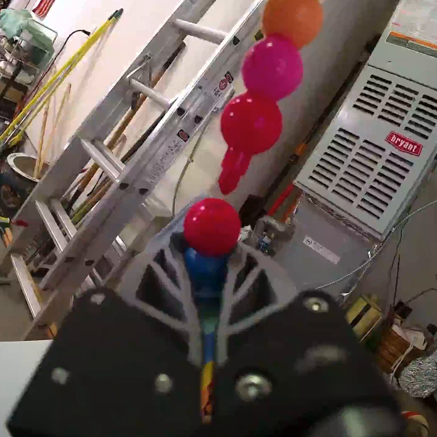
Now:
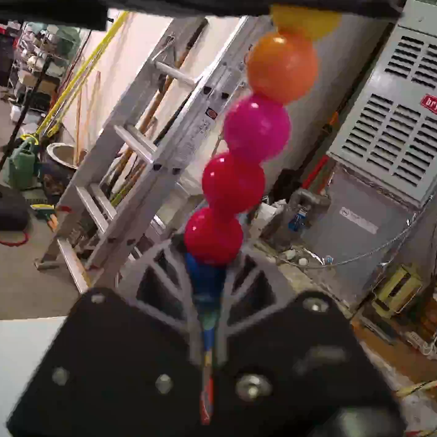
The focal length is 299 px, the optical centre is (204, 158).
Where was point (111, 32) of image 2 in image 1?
[86, 45]
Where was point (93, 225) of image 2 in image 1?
[50, 242]
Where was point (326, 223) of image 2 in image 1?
[290, 251]
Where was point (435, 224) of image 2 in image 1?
[393, 256]
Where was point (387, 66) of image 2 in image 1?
[355, 102]
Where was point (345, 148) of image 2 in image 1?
[311, 178]
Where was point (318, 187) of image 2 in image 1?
[283, 215]
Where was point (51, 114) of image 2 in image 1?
[15, 122]
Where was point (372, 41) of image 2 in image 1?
[340, 78]
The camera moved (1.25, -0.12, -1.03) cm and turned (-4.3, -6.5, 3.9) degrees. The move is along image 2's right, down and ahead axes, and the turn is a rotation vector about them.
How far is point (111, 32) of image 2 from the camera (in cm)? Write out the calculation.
Same point in image 1: (86, 45)
Lens distortion: small
With the camera's turn undone = (86, 45) rotated by (4.3, 6.5, -3.9) degrees = (113, 31)
Disparity in x = 113 − 111 = 2 px, too small to triangulate
Estimated depth ≈ 204.3 cm
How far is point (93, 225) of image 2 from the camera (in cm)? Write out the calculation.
Same point in image 1: (50, 242)
Lens distortion: too large to triangulate
Estimated depth ≈ 140.4 cm
